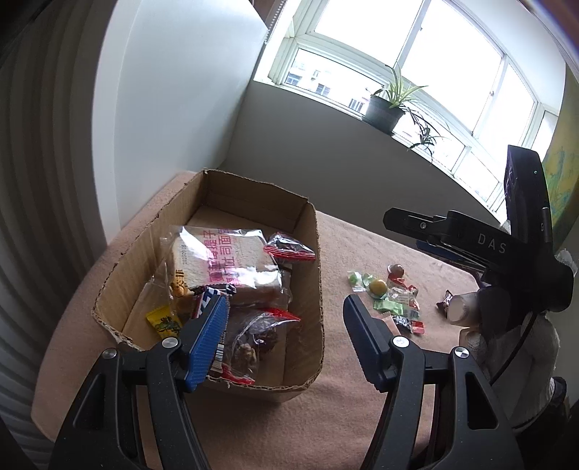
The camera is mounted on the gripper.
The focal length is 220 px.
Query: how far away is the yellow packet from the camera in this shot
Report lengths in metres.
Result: From where the picture was taken, the yellow packet is about 0.165 m away.
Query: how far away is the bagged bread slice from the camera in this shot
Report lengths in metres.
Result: From where the picture was taken, the bagged bread slice is about 0.210 m away.
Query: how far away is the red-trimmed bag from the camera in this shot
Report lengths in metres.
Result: From where the picture was taken, the red-trimmed bag is about 0.235 m away.
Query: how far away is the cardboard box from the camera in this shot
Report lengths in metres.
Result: From where the picture was taken, the cardboard box is about 0.213 m away.
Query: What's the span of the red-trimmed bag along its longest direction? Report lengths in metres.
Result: A ruler laid along the red-trimmed bag would read about 0.049 m.
